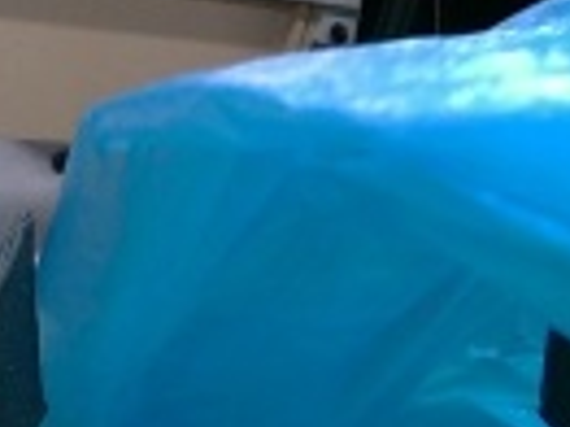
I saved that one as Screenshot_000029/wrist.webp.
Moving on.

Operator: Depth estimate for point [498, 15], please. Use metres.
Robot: 1.6
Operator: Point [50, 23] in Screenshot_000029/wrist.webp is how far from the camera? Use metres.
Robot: 1.7
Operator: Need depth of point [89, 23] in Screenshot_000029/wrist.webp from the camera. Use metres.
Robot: 1.8
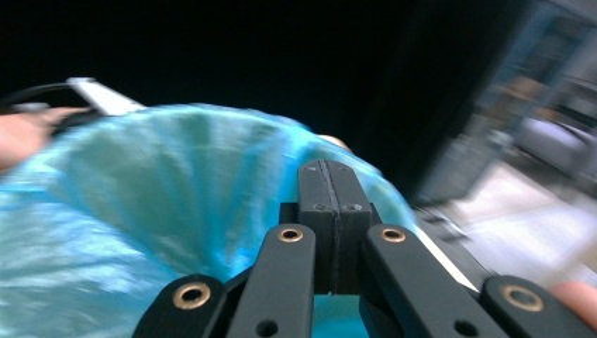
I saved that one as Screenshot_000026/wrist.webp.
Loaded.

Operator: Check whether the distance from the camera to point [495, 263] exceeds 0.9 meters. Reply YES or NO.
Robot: YES
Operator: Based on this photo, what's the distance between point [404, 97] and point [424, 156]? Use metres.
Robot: 0.3
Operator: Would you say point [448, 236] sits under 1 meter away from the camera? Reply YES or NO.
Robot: NO
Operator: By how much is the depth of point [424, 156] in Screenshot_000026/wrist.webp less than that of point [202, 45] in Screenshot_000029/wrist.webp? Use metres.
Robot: 0.5
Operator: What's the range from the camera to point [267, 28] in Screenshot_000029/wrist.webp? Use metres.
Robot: 2.0
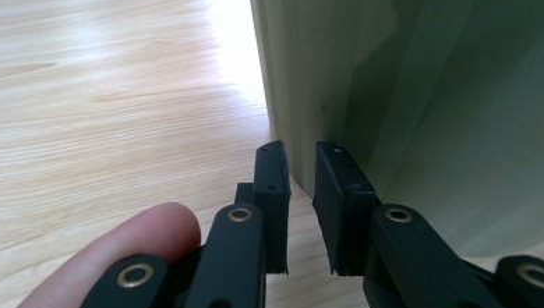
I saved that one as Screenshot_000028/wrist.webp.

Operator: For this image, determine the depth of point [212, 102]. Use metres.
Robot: 0.2
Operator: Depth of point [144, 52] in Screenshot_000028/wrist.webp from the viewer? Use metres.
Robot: 0.2
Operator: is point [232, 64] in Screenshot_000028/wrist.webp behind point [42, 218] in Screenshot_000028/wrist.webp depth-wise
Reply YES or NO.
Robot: YES
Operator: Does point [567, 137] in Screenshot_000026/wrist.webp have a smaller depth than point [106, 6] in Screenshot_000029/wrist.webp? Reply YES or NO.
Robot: NO
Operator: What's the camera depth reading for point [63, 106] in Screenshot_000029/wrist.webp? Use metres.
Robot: 1.8
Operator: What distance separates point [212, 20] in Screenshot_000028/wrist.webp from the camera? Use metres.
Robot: 0.3
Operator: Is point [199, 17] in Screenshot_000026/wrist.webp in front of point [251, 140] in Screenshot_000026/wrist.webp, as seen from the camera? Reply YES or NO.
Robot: NO
